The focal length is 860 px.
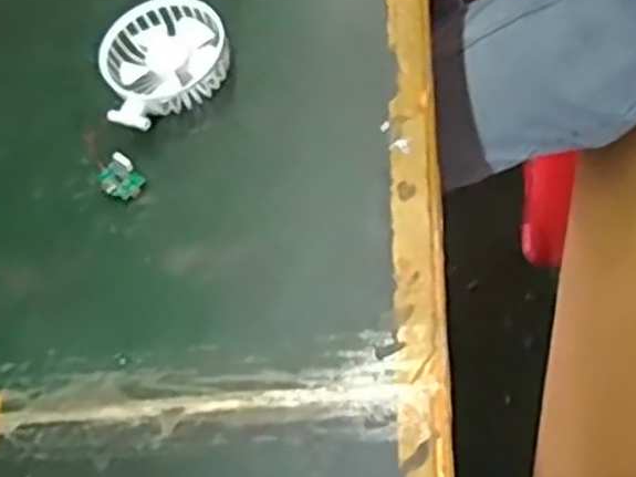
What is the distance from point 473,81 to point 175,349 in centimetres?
37.9

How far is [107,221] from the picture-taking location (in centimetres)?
61.3

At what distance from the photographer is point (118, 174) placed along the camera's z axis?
61.2 cm

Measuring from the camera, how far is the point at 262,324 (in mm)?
555

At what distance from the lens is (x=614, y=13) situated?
725mm

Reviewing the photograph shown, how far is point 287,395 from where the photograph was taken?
0.532 m

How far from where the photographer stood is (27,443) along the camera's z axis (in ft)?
1.817

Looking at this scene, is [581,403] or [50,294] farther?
[581,403]

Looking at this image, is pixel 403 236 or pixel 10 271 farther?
pixel 10 271

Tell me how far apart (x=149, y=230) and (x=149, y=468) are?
6.22 inches

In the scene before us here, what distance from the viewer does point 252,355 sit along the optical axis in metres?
0.548

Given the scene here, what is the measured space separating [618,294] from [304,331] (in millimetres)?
449

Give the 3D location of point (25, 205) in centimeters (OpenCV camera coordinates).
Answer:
(-20.2, -2.5, 63.3)

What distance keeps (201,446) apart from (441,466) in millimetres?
142

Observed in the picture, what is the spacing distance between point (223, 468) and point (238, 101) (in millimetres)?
262

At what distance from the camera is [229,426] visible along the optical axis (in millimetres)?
532

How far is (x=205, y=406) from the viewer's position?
0.540 metres

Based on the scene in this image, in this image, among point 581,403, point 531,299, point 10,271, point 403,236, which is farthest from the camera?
point 531,299

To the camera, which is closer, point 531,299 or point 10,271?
point 10,271

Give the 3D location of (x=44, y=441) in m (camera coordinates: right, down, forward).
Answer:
(-0.161, 0.120, 0.552)

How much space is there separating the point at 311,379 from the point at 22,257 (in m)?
0.228

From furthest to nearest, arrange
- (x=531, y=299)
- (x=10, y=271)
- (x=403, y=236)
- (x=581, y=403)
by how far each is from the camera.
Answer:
(x=531, y=299) > (x=581, y=403) > (x=10, y=271) > (x=403, y=236)

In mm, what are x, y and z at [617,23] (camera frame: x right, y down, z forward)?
(267, -191, 727)
